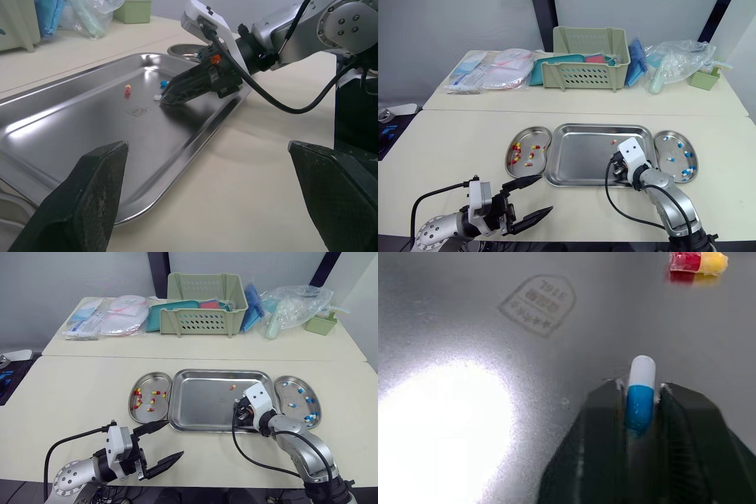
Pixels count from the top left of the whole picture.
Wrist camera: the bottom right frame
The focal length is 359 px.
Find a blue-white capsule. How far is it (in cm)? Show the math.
Pixel: (639, 385)
Edge pixels: (639, 434), (641, 356)
Span in the image = sqrt((641 - 639)^2 + (434 - 356)^2) = 78 px
Physical span: about 2.3 cm
Depth = focal length * physical span / span in the image = 359 * 2.3 / 78 = 10.6 cm
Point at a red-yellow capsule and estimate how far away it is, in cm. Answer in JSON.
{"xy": [699, 262], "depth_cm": 12.2}
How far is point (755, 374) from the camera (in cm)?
11.1
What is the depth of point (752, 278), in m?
0.128
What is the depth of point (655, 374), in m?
0.107
